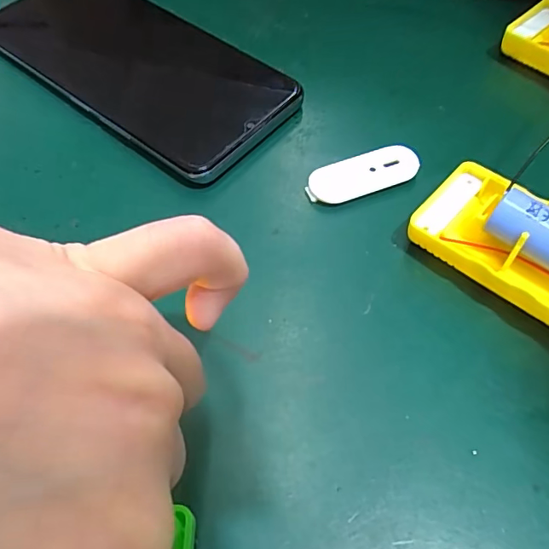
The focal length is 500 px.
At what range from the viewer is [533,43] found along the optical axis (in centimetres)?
24.8

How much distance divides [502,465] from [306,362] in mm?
70

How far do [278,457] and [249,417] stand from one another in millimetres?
16

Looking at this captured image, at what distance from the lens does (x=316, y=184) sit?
0.211 m

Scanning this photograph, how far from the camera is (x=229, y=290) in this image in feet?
0.395

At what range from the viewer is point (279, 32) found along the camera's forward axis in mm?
269

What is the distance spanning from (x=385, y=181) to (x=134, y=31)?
0.207 metres

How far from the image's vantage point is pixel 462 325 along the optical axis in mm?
183

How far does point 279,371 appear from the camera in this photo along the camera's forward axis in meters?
0.175

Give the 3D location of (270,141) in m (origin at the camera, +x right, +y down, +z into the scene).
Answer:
(-0.002, -0.061, 0.228)

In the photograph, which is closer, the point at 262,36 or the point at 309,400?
the point at 309,400

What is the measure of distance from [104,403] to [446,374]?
0.130m

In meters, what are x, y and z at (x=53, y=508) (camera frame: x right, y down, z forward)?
(-0.031, 0.032, 0.069)

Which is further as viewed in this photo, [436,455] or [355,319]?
[355,319]

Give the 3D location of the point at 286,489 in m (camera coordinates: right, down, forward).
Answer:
(0.004, 0.067, 0.154)

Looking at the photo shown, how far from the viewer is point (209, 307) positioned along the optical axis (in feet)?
0.407

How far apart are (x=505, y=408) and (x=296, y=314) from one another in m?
0.078

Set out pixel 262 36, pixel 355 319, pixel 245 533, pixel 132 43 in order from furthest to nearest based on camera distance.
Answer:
pixel 132 43, pixel 262 36, pixel 355 319, pixel 245 533

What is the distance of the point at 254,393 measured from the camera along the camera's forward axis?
0.561 ft

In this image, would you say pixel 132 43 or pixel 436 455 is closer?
pixel 436 455

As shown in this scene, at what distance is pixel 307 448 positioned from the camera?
161 millimetres

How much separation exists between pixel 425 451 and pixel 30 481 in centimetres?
12.6

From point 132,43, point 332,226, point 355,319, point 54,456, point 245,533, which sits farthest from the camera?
point 132,43
